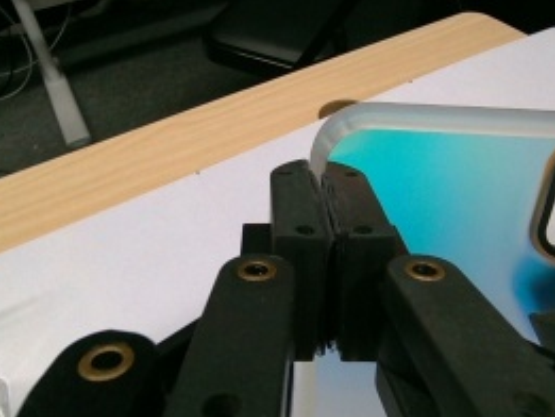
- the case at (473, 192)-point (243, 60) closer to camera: The case at (473, 192).
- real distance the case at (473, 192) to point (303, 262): 0.06 m.
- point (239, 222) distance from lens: 0.30 m.
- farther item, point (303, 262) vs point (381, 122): Point (381, 122).
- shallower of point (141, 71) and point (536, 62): Point (536, 62).
